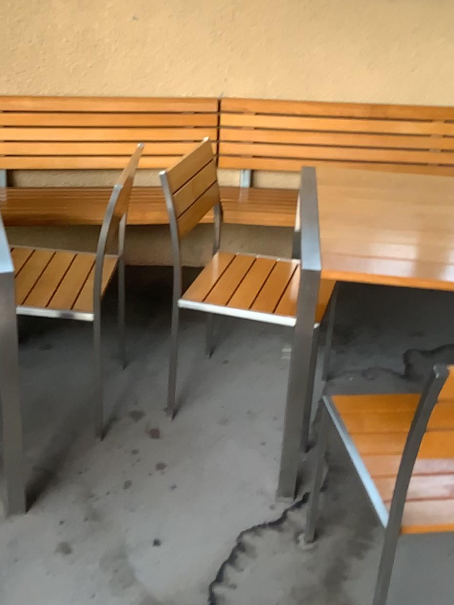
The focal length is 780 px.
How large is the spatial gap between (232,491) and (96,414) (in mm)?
555

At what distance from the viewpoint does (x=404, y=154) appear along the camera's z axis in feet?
11.1

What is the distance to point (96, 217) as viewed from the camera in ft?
10.2

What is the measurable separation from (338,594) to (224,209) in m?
1.73

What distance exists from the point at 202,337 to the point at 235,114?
102 centimetres

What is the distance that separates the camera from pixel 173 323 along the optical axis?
105 inches

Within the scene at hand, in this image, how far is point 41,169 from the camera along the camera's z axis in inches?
118

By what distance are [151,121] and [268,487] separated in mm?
1700

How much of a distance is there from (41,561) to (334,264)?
107 centimetres

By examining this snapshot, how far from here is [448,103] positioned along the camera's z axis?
3.35m

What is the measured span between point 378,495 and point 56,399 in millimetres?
1339

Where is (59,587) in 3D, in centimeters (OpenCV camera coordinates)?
(-41, 70, 195)

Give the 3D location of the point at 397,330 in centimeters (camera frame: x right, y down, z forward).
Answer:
(70, 11, 325)

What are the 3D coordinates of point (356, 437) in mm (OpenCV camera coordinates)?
(302, 312, 1853)

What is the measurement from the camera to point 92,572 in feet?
6.55

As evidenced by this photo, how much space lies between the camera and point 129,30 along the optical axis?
10.5 ft

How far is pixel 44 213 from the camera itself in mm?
3111

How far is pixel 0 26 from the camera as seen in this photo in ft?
10.1
